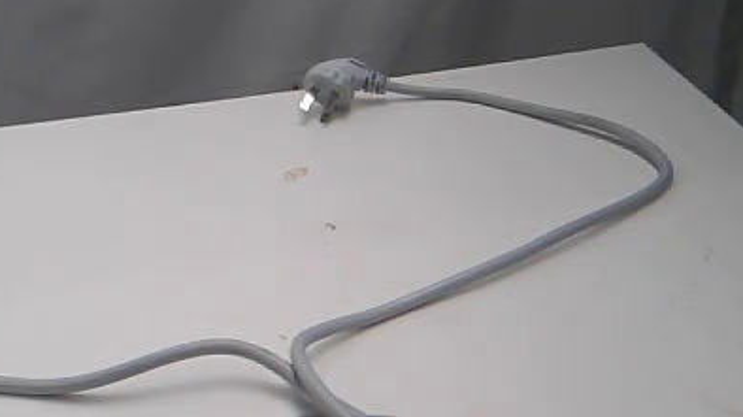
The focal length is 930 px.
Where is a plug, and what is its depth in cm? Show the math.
Position in the image: (332, 80)
Edges: (301, 103), (368, 68)
Size in pixels = sqrt((368 - 301)^2 + (103 - 68)^2) = 76 px
Physical size: about 5.2 cm
Depth = focal length * physical size / size in pixels = 930 * 5.2 / 76 = 63.6 cm
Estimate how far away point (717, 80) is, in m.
1.06
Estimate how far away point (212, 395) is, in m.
0.40
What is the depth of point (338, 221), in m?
0.52
